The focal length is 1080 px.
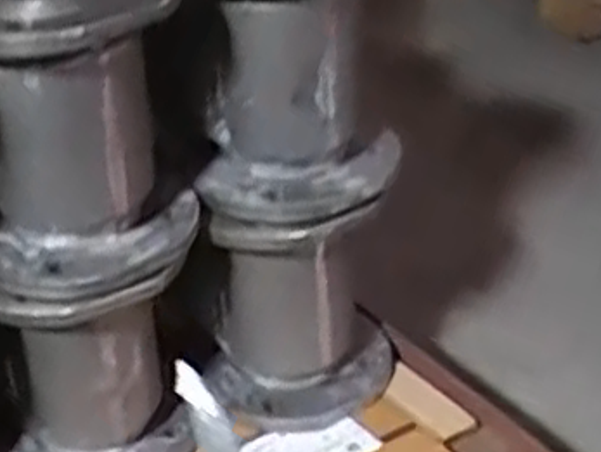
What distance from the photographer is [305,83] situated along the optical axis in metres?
0.81

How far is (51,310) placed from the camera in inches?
29.24

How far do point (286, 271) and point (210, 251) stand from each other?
2.60 inches

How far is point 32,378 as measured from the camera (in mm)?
838

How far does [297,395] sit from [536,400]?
36.4 centimetres

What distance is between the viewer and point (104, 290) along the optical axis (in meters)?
0.75

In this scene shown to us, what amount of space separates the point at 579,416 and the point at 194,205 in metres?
0.57

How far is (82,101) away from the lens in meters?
0.70

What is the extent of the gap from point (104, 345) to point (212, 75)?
221 millimetres

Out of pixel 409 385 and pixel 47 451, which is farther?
pixel 409 385

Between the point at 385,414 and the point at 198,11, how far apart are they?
0.40 meters

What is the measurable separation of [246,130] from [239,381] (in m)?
0.24

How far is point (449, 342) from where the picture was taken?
48.64 inches

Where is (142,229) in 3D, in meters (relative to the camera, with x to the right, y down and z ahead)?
(-0.115, 0.003, 0.785)

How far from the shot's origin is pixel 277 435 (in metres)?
0.92

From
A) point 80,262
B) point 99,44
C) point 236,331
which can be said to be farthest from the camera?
point 236,331

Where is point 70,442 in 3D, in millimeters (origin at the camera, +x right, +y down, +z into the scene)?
(-189, 178, 877)

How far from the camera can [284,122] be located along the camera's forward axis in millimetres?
838

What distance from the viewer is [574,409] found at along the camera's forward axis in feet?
3.88

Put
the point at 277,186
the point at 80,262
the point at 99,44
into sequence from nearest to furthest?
the point at 99,44, the point at 80,262, the point at 277,186

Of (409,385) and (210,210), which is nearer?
(210,210)

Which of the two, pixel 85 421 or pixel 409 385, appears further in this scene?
pixel 409 385

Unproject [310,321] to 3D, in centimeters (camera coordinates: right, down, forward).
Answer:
(0.9, 8.2, 93.1)
